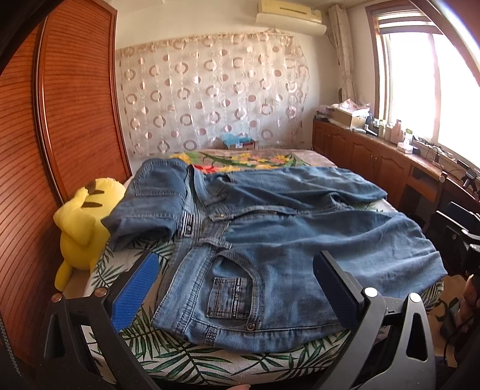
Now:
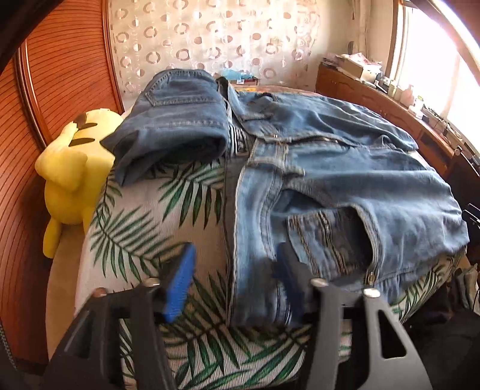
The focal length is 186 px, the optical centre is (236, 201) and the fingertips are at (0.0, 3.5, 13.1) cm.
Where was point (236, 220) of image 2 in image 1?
[172, 281]
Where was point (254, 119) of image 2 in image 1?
[213, 202]
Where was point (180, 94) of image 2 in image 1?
[155, 185]
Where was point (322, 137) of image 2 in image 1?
[260, 211]
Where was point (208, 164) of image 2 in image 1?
[166, 242]
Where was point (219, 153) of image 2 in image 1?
[169, 236]
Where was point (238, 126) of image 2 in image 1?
[201, 209]
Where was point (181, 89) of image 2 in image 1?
[157, 180]
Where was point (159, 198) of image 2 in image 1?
[134, 261]
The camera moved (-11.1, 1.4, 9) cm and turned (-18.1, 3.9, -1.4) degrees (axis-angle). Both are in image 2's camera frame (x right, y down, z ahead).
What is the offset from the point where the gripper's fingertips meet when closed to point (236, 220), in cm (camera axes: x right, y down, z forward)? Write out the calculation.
In image 1: (172, 281)
Lens distortion: too large to triangulate
Estimated depth ≈ 14.0 cm
Right of the camera = (x - centre x) × depth / focal length = (236 - 236) × 14.0 / 186 = 0.0 cm
Down from the camera = (y - centre y) × depth / focal length = (220 - 201) × 14.0 / 186 = 1.4 cm
Offset = (right, down, depth) - fingertips = (0.0, 1.4, 14.0) - (0.0, 3.5, 13.1) = (0.0, -2.1, 0.9) cm
Between the fingers? maybe
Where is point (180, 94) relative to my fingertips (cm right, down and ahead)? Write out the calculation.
In image 1: (155, 185)
Lens distortion: significant, but it mostly cancels in the depth
Corrected for the turn = (155, 185) rotated by (18.1, -3.9, 1.4) degrees = (133, 118)
Shift in x = 133 - 180 = -47 px
Pixels from centre = 133 - 236 = -103 px
Depth = (focal length × move right - pixels from centre × move ahead) / shift = (186 × (-11.1) - (-103) × 9) / (-47) = (-2064.6 - (-927)) / (-47) = -1137.6 / (-47) = 24.2 cm
Right of the camera ≈ -8.6 cm
Down from the camera ≈ -16.5 cm
Offset = (right, down, depth) - fingertips = (-8.6, -16.5, 24.2) - (0.0, 3.5, 13.1) = (-8.6, -20.0, 11.1) cm
Between the fingers? no
